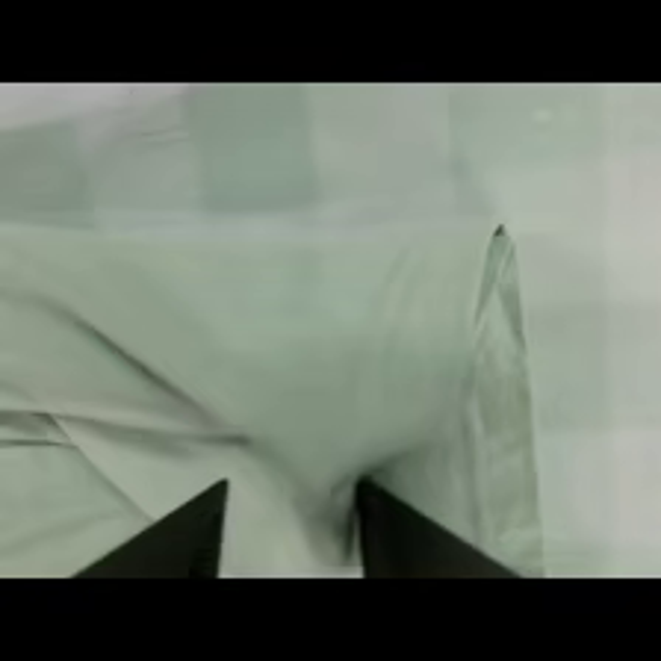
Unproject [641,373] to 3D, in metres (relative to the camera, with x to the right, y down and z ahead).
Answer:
(0.101, 0.002, 0.193)

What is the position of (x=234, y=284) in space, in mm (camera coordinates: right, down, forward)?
(-16, -25, 204)

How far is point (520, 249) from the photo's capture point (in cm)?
19.1

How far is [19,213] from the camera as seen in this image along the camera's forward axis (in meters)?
0.229

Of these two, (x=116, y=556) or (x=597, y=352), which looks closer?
(x=116, y=556)

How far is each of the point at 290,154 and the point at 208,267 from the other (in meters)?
0.041

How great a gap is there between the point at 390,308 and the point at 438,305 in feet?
0.044

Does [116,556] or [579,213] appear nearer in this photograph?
[116,556]

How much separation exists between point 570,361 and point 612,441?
0.092 ft

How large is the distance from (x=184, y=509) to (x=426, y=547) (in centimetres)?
6.1

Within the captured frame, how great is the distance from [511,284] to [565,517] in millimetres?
78

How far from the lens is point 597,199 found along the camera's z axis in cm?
18.1

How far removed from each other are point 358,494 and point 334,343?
0.045m

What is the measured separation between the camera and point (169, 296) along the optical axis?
20.6 centimetres

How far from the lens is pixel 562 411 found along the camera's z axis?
203 millimetres

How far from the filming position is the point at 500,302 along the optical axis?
7.56 inches

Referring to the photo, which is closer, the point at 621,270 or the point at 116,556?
the point at 116,556

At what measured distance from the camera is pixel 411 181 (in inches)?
7.57

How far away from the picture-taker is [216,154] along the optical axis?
207mm

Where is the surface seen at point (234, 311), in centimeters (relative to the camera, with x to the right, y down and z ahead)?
(-1.6, -1.7, 20.4)

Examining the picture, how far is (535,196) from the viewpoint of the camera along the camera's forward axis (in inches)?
7.28
